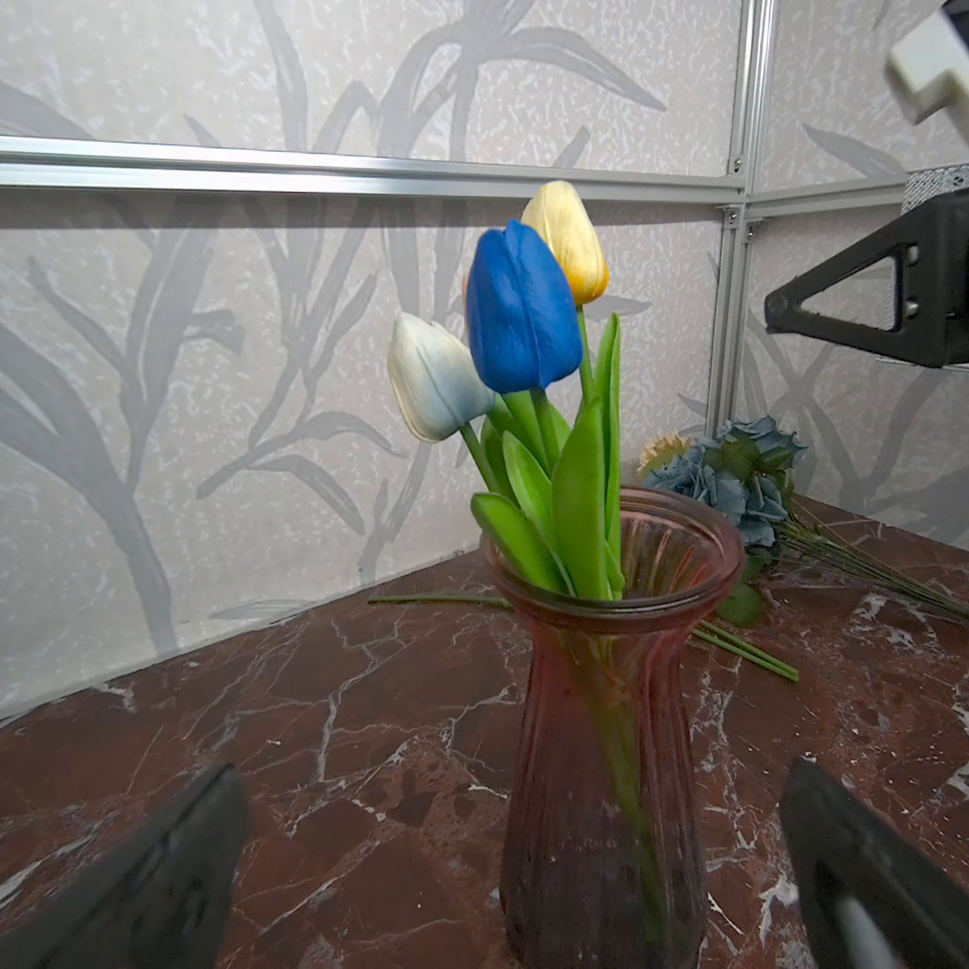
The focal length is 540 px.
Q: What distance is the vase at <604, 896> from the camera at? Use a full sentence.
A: The vase at <604, 896> appears at a camera distance of 22.7cm.
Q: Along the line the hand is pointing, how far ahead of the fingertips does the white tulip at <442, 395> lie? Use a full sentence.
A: Moving straight along its axis, the tool tip reaches the level of the white tulip at <442, 395> after 12.0cm.
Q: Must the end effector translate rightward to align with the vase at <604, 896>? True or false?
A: true
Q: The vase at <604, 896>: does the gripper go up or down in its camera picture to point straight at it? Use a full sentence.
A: To point straight at the vase at <604, 896>, the robot's hand shifts in its camera picture down.
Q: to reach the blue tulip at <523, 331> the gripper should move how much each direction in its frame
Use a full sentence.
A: The arm brings its fingertips to the blue tulip at <523, 331> by translating the gripper 0.3cm to the right, 5.8cm up and 7.7cm forward.
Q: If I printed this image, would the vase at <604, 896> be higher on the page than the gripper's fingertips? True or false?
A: False.
